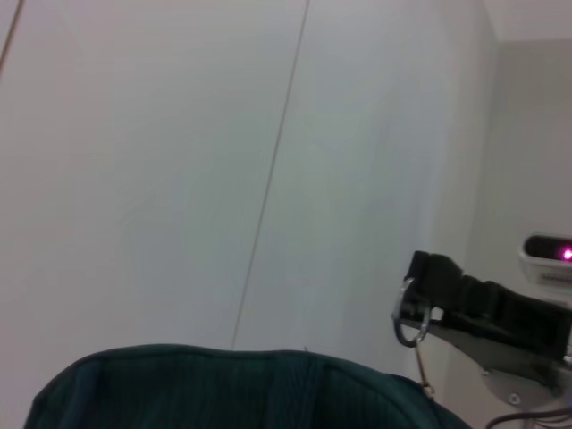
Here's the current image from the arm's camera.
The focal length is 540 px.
<question>Distance, the surface at [273, 318] to the surface at [490, 248]?
1. 18.8 centimeters 2. 82.6 centimeters 3. 30.8 centimeters 4. 50.5 centimeters</question>
<answer>2.</answer>
<question>What's the range from the camera to the surface at [85, 302]?
1. 93.5 centimeters 2. 48.0 centimeters</question>
<answer>2.</answer>
<question>How far off is the surface at [426, 73] from the surface at [190, 44]?
1. 236.9 centimeters 2. 152.4 centimeters 3. 63.1 centimeters 4. 98.1 centimeters</question>
<answer>3.</answer>
<question>I'd like the distance from the camera to the surface at [323, 307].
1. 217.7 centimeters 2. 133.8 centimeters 3. 82.2 centimeters 4. 354.3 centimeters</question>
<answer>3.</answer>
<question>From this vantage point, how far off is the surface at [426, 73]?
1. 62.4 centimeters 2. 104.7 centimeters 3. 37.2 centimeters</question>
<answer>2.</answer>
